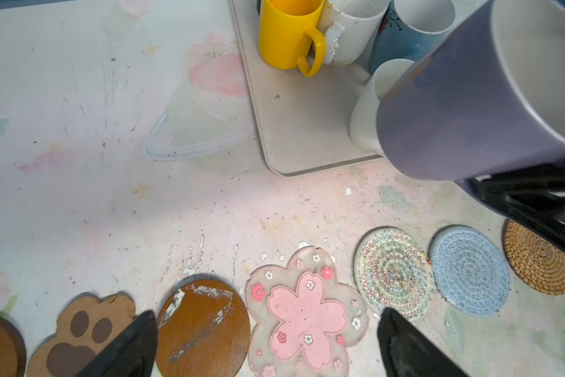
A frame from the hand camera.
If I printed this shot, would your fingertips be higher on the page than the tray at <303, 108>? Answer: no
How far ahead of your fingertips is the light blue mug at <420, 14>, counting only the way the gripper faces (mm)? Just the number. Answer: 327
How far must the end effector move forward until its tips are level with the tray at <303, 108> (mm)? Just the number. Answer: 322
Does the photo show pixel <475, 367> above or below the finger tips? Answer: below
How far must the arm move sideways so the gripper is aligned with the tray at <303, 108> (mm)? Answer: 62 right
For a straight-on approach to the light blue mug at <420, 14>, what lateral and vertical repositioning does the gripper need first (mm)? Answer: 214 right; 121 up
